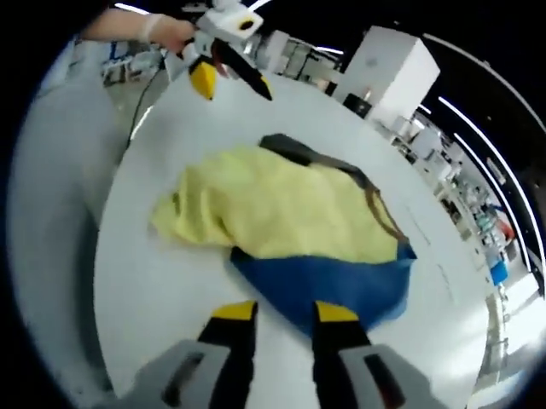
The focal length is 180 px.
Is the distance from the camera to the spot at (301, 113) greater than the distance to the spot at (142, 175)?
yes
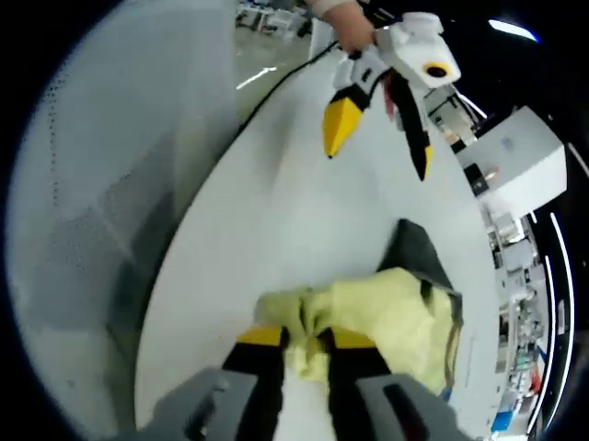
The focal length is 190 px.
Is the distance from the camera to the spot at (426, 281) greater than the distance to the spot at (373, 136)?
no
